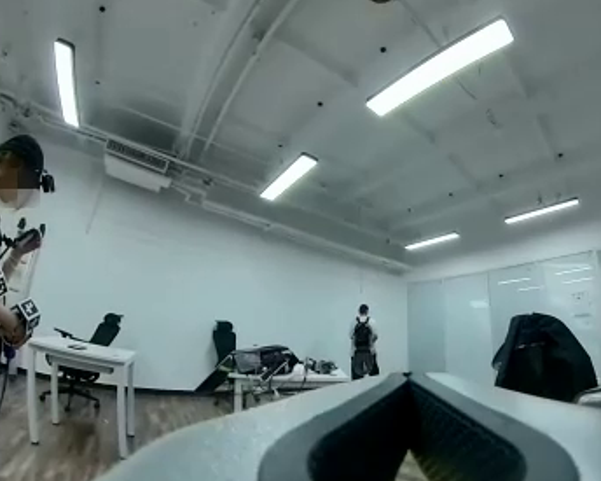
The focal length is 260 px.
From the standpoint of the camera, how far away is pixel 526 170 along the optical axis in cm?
315.0

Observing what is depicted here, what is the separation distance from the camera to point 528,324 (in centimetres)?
72.9

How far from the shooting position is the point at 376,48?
2.19 metres

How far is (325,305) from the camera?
5.02 metres

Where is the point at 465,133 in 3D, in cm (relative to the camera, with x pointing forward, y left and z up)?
(292.7, -211.7, 150.2)

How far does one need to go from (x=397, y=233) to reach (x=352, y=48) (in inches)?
163.73

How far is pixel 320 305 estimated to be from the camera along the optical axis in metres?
4.97

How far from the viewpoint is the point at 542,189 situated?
10.571 feet

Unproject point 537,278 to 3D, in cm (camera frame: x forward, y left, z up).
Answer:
(333.6, -406.5, -68.7)

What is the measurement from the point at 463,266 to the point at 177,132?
5559 mm

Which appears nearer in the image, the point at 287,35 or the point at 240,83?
the point at 287,35

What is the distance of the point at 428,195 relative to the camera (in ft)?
14.58

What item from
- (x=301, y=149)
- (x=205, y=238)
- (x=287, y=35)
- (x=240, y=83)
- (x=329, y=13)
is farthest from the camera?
(x=205, y=238)

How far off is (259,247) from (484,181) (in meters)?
4.11

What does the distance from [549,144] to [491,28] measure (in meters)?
2.80

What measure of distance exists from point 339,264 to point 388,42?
408.5 centimetres

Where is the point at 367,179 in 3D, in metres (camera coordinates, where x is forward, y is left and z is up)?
(4.349, -1.101, 1.057)

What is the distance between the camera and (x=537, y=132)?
2.43 metres

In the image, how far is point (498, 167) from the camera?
328.9 centimetres

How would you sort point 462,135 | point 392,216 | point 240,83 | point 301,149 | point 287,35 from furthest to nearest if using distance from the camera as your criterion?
1. point 392,216
2. point 301,149
3. point 462,135
4. point 240,83
5. point 287,35

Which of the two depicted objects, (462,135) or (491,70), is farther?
(462,135)

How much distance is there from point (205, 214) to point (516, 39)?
473.4 cm

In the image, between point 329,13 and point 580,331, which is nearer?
point 329,13
